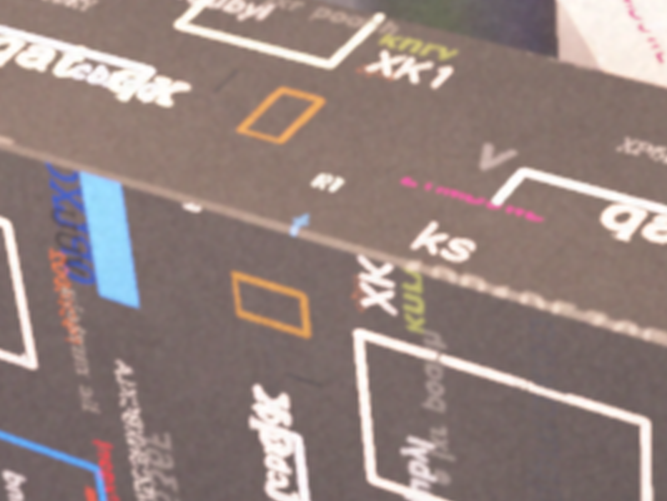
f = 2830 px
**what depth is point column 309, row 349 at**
Estimated at 41.3 centimeters.

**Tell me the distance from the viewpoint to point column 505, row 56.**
Somewhere near 43.2 centimeters.

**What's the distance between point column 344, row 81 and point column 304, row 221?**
Close to 3.6 centimeters.

